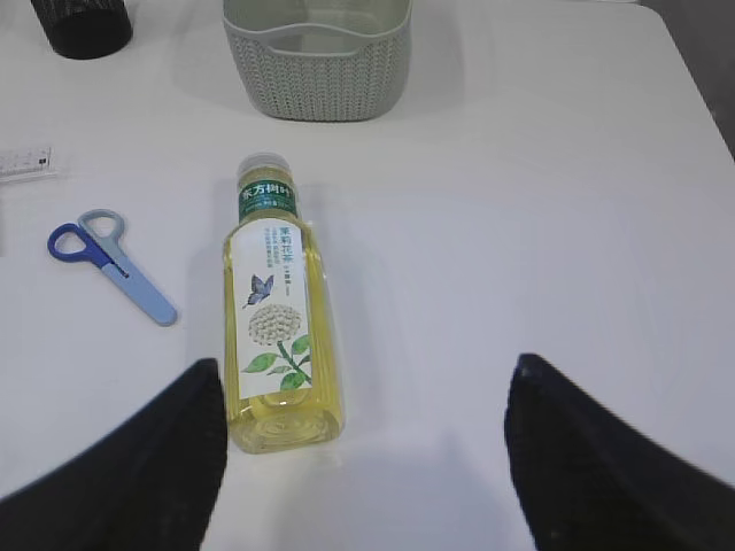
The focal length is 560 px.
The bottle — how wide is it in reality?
~6.0 centimeters.
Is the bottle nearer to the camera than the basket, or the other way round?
The bottle.
